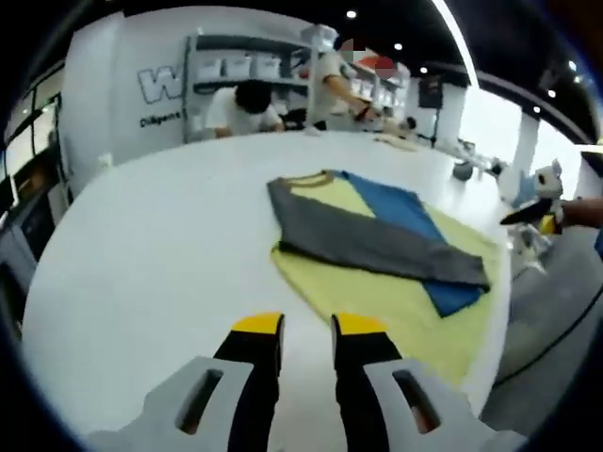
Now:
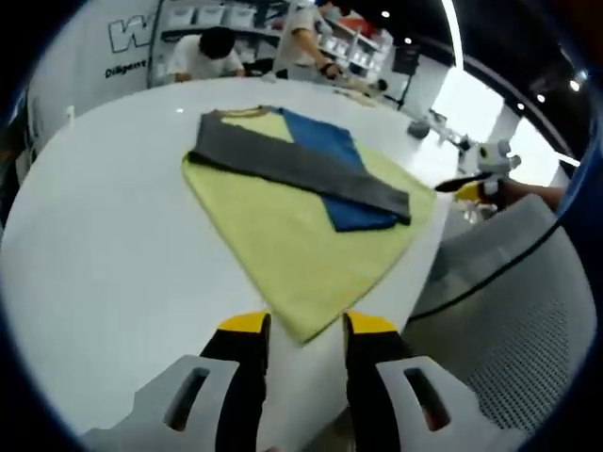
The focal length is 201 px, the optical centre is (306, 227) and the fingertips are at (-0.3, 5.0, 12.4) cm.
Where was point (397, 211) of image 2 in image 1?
[481, 282]
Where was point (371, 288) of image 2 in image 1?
[469, 366]
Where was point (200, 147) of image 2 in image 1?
[288, 234]
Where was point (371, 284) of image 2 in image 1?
[468, 362]
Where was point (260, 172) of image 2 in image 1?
[361, 263]
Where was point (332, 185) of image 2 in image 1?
[427, 268]
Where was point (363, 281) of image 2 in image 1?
[464, 361]
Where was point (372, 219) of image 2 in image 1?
[464, 298]
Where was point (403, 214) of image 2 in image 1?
[485, 283]
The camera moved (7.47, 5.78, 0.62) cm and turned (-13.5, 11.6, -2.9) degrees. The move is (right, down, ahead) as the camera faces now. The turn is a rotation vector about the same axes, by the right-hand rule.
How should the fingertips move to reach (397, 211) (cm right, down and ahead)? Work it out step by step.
Match in image 1: (481, 282)
Lens distortion: too large to triangulate
Depth ≈ 25.1 cm
Right of the camera ≈ 12.3 cm
Down from the camera ≈ -2.1 cm
Offset = (right, down, depth) − fingertips = (12.3, -2.1, 25.1) − (-0.3, 5.0, 12.4) = (12.6, -7.1, 12.7) cm
Between the fingers? no
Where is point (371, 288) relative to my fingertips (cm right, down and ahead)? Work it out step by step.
Match in image 1: (469, 366)
Lens distortion: too large to triangulate
Depth ≈ 16.8 cm
Right of the camera ≈ 5.9 cm
Down from the camera ≈ 5.6 cm
Offset = (right, down, depth) − fingertips = (5.9, 5.6, 16.8) − (-0.3, 5.0, 12.4) = (6.2, 0.6, 4.4) cm
Between the fingers? no
